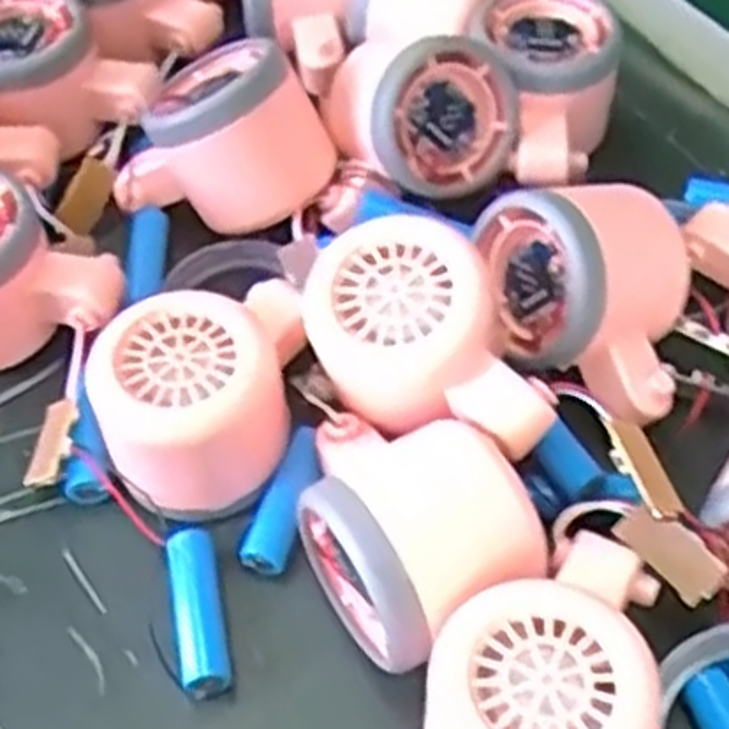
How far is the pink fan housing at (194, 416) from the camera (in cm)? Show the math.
Opposite edges: (190, 289), (190, 521)
True span ~ 7.5 cm
Apparent span = 521 - 289 = 232 px
Focal length ~ 1120 px
Depth = focal length * true span / apparent span = 1120 * 7.5 / 232 = 36.2 cm
